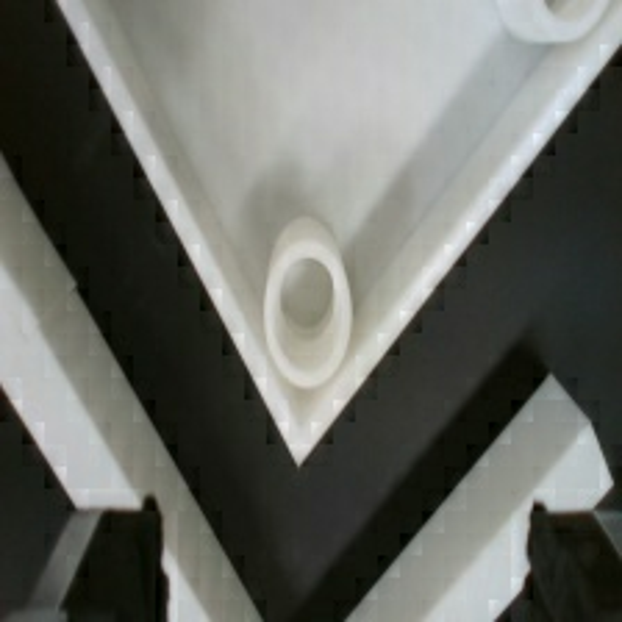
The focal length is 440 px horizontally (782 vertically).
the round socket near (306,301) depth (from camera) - 0.190 m
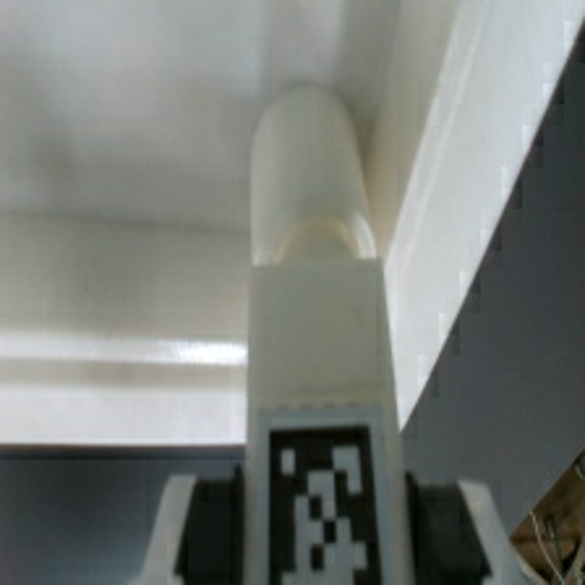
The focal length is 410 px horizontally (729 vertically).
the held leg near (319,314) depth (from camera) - 0.078 m
